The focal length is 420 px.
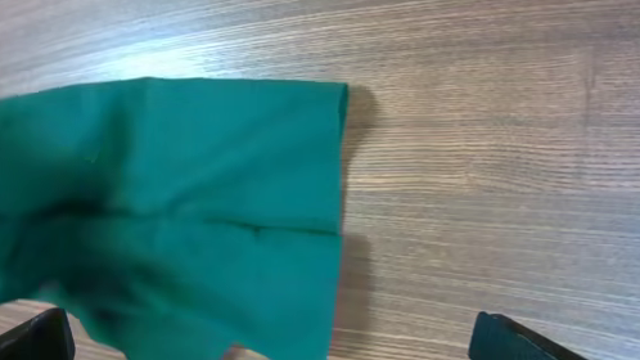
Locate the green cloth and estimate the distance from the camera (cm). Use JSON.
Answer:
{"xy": [131, 206], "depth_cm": 41.0}

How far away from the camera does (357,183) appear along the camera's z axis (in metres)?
0.353

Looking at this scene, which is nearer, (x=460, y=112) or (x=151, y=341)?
(x=460, y=112)

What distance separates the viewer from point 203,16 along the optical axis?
39.1 centimetres

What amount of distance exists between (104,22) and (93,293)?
0.933ft

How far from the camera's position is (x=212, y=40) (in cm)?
38.9

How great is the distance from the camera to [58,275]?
1.266 ft

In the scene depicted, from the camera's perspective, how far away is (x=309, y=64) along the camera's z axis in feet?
1.192

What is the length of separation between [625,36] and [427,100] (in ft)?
0.436

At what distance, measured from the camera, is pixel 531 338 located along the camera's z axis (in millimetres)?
80

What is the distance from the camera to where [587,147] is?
1.012 feet

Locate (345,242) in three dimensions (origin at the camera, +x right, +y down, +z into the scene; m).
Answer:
(0.020, 0.053, 0.358)

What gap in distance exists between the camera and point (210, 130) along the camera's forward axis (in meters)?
0.377

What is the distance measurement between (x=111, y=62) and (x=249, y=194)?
21.7cm

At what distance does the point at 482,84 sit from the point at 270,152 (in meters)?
0.176

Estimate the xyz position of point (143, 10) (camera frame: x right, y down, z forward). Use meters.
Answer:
(-0.181, -0.173, 0.410)

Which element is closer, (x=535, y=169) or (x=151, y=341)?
(x=535, y=169)

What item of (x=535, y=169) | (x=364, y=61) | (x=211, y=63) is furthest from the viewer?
(x=211, y=63)
